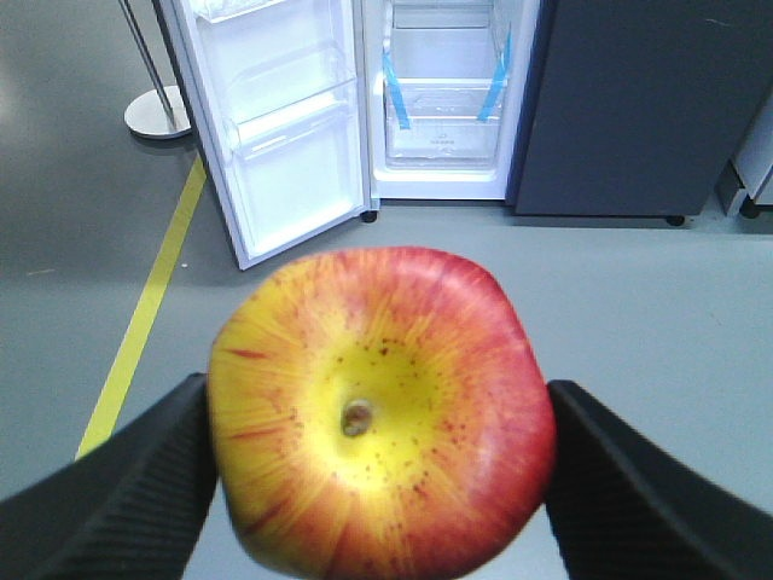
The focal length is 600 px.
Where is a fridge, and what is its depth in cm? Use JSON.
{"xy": [331, 108], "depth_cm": 125.7}
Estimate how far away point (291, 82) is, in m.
1.19
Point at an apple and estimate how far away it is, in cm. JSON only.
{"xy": [382, 411], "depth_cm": 10.5}
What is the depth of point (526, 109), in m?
1.39
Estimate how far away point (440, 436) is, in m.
0.10
